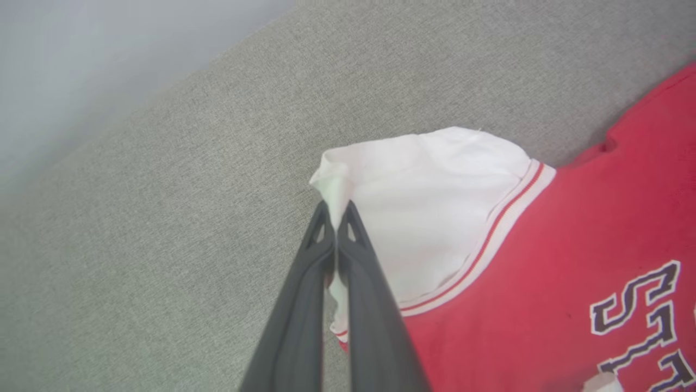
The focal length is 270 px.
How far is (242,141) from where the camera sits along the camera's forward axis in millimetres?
212

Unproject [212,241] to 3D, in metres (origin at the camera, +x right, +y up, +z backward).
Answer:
(-0.100, -0.041, -0.197)

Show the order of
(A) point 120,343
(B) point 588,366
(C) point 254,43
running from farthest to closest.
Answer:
1. (C) point 254,43
2. (A) point 120,343
3. (B) point 588,366

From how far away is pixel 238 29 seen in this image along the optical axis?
1.155 feet

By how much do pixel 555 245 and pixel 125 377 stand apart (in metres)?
0.321

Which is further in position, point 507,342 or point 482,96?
point 482,96

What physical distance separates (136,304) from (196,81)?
189 millimetres

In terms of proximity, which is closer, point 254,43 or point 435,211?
point 435,211

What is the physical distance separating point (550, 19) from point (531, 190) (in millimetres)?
147

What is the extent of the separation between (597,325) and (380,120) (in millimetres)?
205

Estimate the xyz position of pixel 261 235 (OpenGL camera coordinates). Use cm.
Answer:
(-6.3, -3.6, -19.5)

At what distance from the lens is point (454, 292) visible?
175 millimetres

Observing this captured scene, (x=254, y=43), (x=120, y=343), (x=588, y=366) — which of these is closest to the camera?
(x=588, y=366)

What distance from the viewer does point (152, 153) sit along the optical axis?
220 mm

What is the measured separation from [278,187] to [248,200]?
0.082 ft

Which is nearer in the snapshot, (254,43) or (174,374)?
(174,374)

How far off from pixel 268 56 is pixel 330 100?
7.4 cm

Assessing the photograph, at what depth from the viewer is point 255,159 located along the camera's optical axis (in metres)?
0.208

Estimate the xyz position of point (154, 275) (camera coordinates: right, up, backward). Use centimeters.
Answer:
(-14.5, -6.7, -19.6)

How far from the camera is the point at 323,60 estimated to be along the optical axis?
22.2 centimetres

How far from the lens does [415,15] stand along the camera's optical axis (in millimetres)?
223

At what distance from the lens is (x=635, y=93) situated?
0.632 ft

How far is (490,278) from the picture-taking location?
17.7 cm
